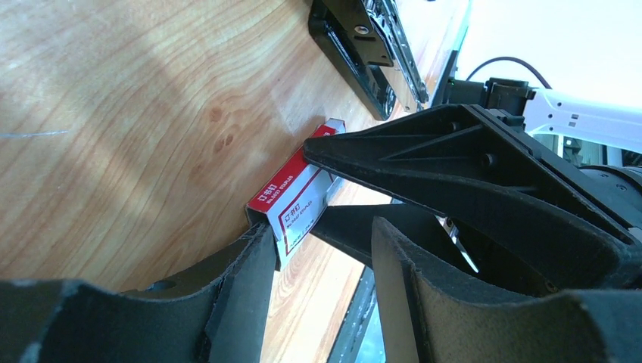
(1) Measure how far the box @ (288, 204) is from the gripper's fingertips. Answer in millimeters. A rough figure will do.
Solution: 18
